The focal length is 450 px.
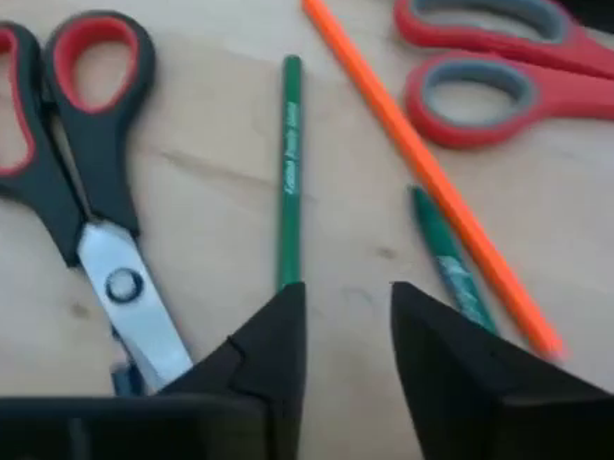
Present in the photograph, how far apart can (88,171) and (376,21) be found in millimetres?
126

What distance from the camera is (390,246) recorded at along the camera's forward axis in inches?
6.06

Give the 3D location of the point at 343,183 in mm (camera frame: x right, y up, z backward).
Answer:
(13, 16, -161)

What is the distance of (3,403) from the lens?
3.6 centimetres

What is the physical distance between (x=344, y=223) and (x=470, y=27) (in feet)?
0.290

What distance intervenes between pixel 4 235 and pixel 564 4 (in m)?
0.227

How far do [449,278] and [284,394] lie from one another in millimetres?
91

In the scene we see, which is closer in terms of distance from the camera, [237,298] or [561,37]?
[237,298]

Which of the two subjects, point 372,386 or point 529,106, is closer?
point 372,386

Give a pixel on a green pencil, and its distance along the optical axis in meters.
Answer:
[288,168], 0.155 meters

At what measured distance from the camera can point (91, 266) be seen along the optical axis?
141 millimetres

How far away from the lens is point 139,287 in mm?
140

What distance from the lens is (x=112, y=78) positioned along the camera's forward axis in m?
0.171

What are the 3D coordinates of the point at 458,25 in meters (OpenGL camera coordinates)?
(0.057, 0.077, -0.168)

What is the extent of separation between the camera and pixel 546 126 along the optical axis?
17.1 centimetres

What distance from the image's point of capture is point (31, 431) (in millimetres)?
36

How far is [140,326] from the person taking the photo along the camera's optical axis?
136 millimetres
